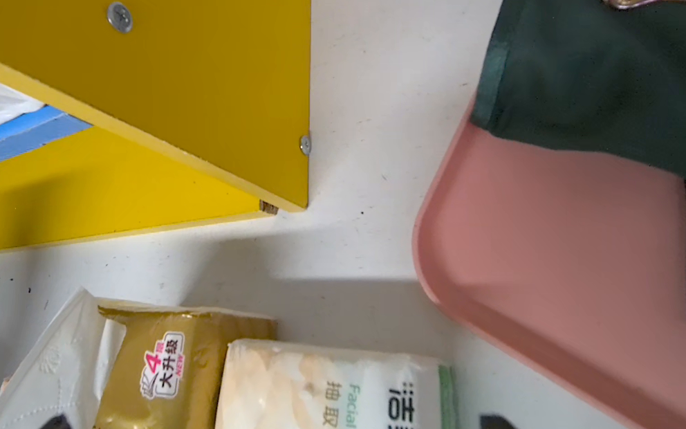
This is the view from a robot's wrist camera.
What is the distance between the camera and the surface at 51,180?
About 37.6 centimetres
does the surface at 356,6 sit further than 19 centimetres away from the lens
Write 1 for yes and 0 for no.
1
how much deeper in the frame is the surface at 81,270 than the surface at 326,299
About 9.7 centimetres
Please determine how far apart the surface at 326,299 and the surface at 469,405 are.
About 7.8 centimetres
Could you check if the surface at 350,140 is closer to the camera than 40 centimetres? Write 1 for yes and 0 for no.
1
